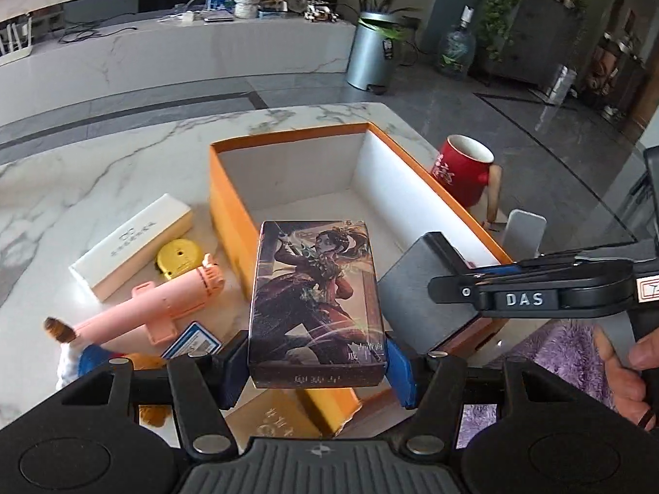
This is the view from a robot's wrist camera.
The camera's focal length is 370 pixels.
> The dark case seen at x=317, y=327: how wide?
My estimate is 4.7 cm.
> Which sits closer to the camera, the red mug seen at x=466, y=167 or the dark case seen at x=317, y=327, in this frame?
Going with the dark case.
